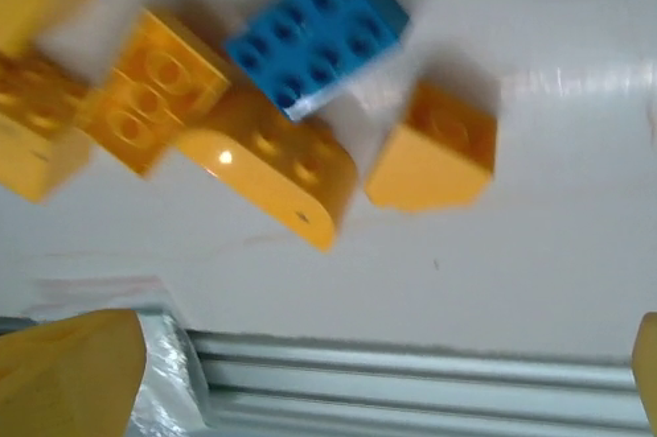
Query: To place the yellow brick at (x=286, y=165) at the orange-yellow brick at (x=168, y=78), would a person move it down or up in the picture?
Result: Up
Query: Does the orange-yellow brick at (x=168, y=78) need to be pushed right or left to be horizontally centred in the photo?
Result: Right
Query: Horizontal direction for moving the orange-yellow brick at (x=168, y=78) to the small blue brick at (x=336, y=20)? (left/right)
Result: Right
Query: Which side is the orange-yellow brick at (x=168, y=78) on compared to the yellow brick at (x=286, y=165) in the image, right or left?
Result: Left
Query: which way does the yellow brick at (x=286, y=165) move in the image to get to the small blue brick at (x=336, y=20), up or down?
Result: Up
